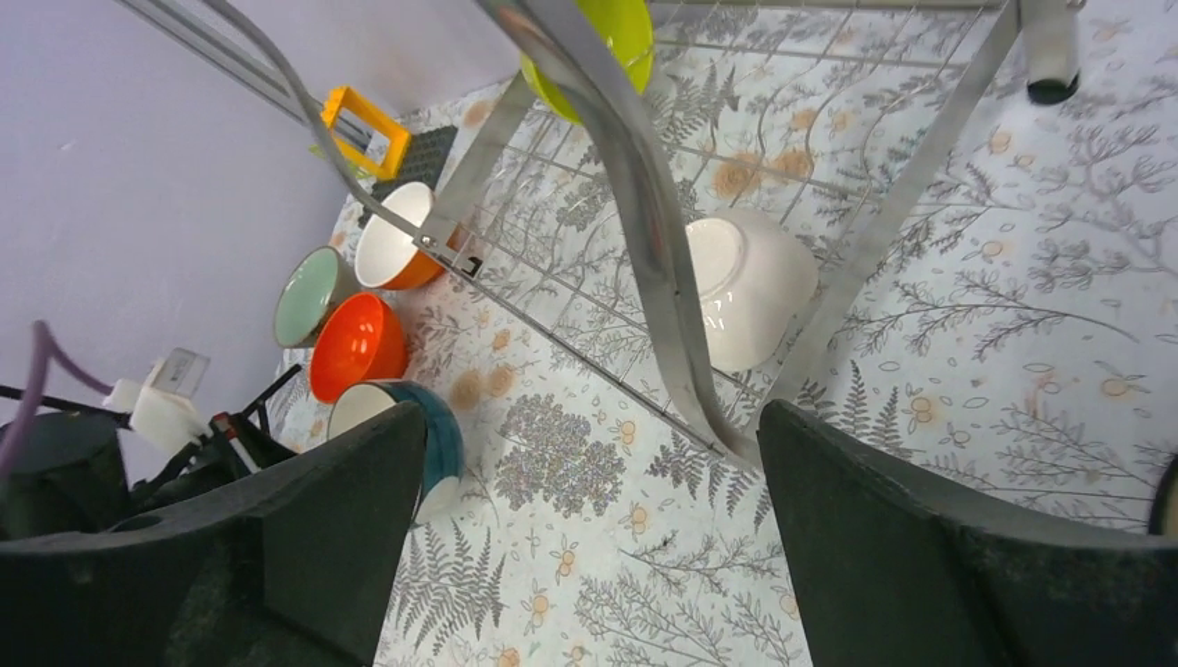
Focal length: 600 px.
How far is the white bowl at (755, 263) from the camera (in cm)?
31.8
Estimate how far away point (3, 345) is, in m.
0.607
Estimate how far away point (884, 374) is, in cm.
32.9
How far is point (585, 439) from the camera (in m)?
0.433
